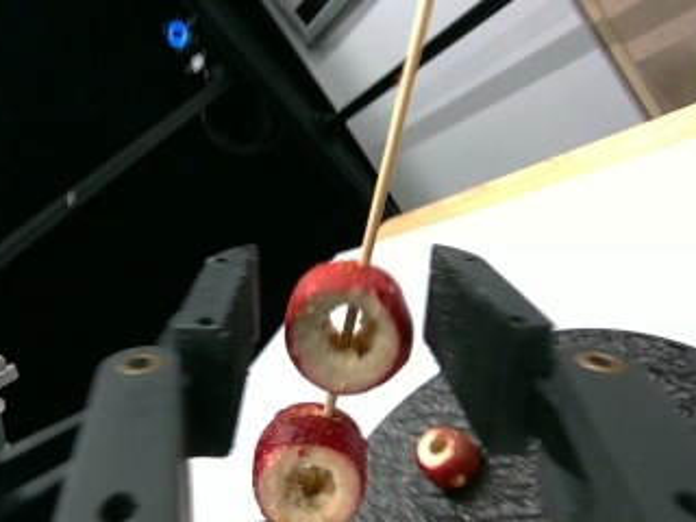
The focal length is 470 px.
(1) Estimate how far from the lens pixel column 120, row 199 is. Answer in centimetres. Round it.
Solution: 134 cm.
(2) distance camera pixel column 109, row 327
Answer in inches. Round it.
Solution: 51 in.
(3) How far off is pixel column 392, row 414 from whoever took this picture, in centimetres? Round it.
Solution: 29 cm.
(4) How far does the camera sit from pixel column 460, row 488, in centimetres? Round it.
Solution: 23 cm.
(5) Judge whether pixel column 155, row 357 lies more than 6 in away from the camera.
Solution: No.
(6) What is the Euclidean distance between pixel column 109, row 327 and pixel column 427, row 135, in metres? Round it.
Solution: 1.27 m.
